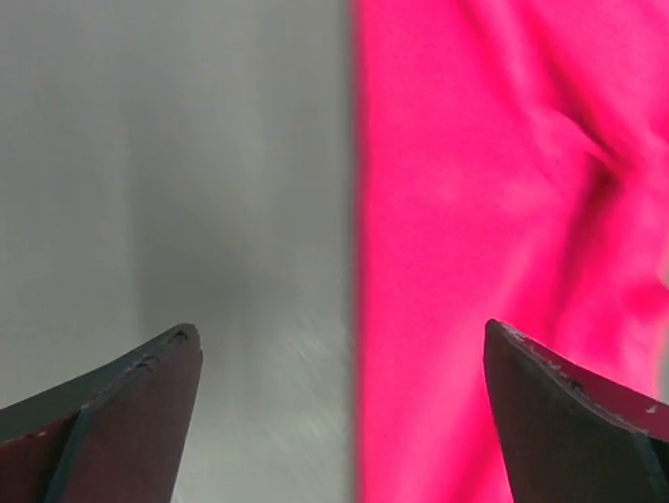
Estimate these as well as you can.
Distance of the spot at pixel (263, 102) from the lens, in meters? Answer in JSON.
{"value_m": 0.198}
Estimate how far from the lens the spot at pixel (656, 236) is. [meters] Answer in JSON.
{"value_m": 0.287}
distance from camera to the spot at pixel (50, 199), in meters? Answer in JSON.
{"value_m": 0.170}
How much distance lies between the spot at pixel (315, 192) and the spot at pixel (263, 102), point to point, in meters? Answer in JSON.
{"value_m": 0.039}
Checking: how far is the spot at pixel (359, 393) from the spot at pixel (51, 342), in meters? Answer in JSON.
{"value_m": 0.117}
So how far away from us is the spot at pixel (359, 393) in this picture, in meters? Answer in JSON.
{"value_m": 0.217}
